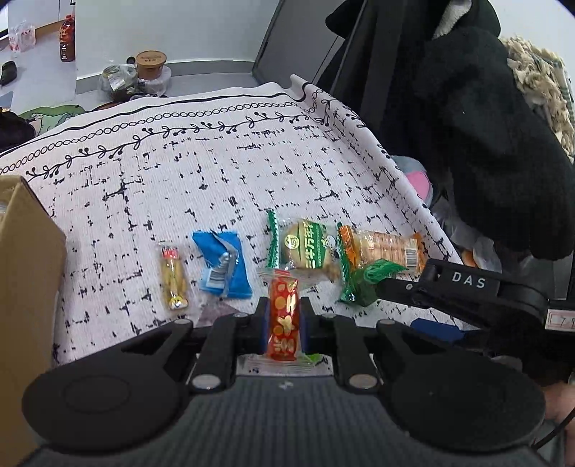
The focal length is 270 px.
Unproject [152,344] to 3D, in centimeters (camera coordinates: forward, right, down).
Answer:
(7.8, -4.5, 3.5)

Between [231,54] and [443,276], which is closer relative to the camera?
[443,276]

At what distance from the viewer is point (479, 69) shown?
215 mm

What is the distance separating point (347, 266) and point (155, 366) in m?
0.208

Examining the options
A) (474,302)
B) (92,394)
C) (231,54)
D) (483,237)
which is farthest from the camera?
(231,54)

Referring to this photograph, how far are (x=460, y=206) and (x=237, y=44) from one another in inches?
49.38

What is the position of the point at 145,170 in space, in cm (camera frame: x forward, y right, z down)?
(23.7, -14.1, -7.1)

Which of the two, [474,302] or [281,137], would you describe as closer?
[474,302]

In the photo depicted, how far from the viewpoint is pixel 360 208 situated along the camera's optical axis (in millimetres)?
296

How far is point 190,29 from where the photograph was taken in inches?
33.40

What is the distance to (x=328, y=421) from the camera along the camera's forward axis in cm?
4.7

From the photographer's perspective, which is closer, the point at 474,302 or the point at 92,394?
the point at 92,394

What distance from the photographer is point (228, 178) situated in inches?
10.05

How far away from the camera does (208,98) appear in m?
0.312

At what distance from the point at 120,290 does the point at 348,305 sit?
0.201 metres

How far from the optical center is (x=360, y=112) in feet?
1.027

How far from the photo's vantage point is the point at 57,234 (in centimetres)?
14.6

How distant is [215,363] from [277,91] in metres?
0.398

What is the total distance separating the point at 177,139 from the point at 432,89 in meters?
0.313

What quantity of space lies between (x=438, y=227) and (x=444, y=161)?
11.3 centimetres

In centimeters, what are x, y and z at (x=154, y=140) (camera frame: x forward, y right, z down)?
(24.9, -14.0, -10.7)

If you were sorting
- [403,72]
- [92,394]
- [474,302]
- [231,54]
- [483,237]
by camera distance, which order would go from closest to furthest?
[92,394] → [474,302] → [403,72] → [483,237] → [231,54]

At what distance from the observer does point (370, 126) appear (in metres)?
0.311
